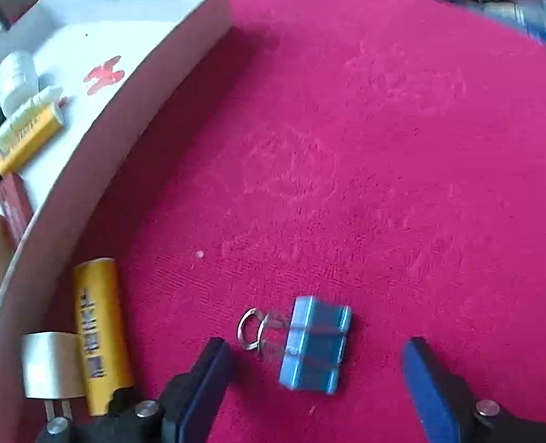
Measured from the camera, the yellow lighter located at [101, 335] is 112 mm away.
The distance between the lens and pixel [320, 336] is 103 mm.
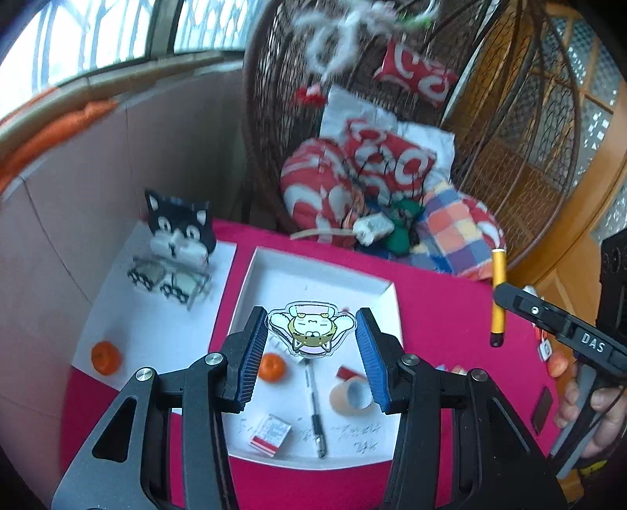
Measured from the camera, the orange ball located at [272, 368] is 280 mm away.
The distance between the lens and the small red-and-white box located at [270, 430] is 225 mm.
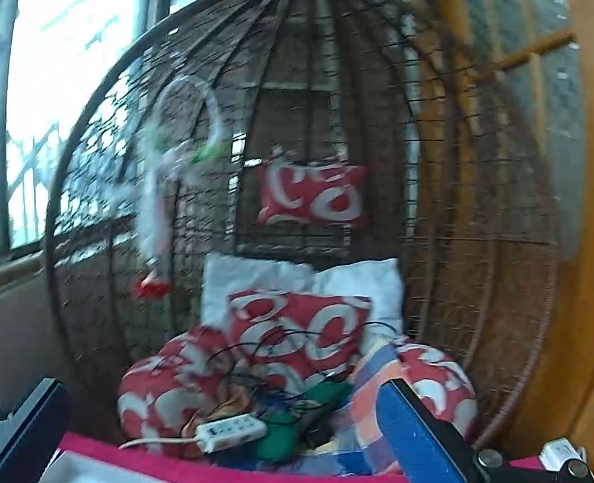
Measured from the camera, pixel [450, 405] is 519 mm away.
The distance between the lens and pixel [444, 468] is 71 mm.
